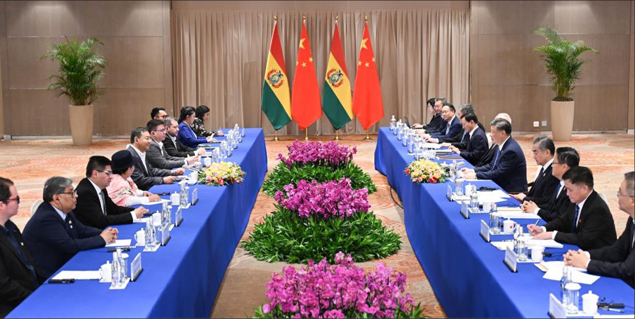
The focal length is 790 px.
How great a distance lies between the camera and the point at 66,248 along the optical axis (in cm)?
470

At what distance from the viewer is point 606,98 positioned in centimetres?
1633

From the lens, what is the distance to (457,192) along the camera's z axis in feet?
20.9

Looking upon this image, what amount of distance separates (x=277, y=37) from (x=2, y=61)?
18.5 ft

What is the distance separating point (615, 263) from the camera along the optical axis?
14.0ft

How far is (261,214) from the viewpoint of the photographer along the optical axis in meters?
8.93

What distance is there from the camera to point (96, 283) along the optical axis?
4.06 meters

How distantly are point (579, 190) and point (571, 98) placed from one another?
11015mm

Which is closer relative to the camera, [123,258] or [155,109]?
[123,258]

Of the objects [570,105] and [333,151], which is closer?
[333,151]

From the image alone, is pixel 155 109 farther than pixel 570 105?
No

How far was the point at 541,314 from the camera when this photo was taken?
358 centimetres

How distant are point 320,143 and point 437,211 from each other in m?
4.80

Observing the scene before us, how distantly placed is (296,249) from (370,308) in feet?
9.03

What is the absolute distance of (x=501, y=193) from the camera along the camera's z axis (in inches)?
256

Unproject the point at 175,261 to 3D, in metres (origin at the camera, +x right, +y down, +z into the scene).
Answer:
(-0.81, 0.58, 4.50)

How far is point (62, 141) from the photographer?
15938mm

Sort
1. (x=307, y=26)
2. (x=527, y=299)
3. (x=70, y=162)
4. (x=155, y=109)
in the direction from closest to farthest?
(x=527, y=299) < (x=155, y=109) < (x=70, y=162) < (x=307, y=26)

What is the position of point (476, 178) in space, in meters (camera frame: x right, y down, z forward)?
(1.54, 0.18, 7.61)

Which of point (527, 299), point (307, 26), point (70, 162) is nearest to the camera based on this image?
point (527, 299)

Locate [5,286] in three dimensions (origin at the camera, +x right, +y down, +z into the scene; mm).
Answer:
(-1658, 678, 4188)

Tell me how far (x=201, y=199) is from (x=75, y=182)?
511 centimetres

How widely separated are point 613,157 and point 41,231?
10593 millimetres
